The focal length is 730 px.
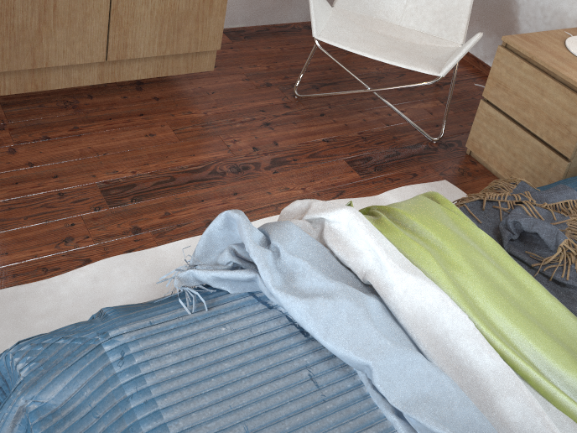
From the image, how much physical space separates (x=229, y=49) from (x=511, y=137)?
1.31 metres

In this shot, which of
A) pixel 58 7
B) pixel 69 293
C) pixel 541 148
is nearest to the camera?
pixel 69 293

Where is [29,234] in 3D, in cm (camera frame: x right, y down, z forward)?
(-72, 4, 213)

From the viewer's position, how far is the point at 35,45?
233cm

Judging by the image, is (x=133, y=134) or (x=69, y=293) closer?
(x=69, y=293)

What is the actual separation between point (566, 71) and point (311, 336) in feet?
4.53

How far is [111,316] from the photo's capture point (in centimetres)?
161

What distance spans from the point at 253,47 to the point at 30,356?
6.69ft

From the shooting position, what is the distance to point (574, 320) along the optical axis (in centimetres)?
166

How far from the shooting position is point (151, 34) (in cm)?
252

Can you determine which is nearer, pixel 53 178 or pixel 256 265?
pixel 256 265

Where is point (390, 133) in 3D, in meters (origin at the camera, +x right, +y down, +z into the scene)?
(0.40, -0.32, 2.89)

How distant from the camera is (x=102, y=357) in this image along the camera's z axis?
58.9 inches

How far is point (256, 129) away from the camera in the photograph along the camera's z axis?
9.00 ft

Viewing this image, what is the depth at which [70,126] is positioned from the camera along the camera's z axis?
256cm

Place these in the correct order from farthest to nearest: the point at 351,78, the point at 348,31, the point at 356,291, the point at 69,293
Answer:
the point at 351,78 > the point at 348,31 > the point at 69,293 > the point at 356,291

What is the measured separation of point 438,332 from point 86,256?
101 cm

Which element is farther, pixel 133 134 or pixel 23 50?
pixel 133 134

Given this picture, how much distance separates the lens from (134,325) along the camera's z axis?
5.12 feet

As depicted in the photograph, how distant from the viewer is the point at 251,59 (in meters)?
3.18

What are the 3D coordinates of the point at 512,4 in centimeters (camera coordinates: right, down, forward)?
(104, -96, 324)

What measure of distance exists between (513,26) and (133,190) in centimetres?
194

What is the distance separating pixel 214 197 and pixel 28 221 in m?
0.56
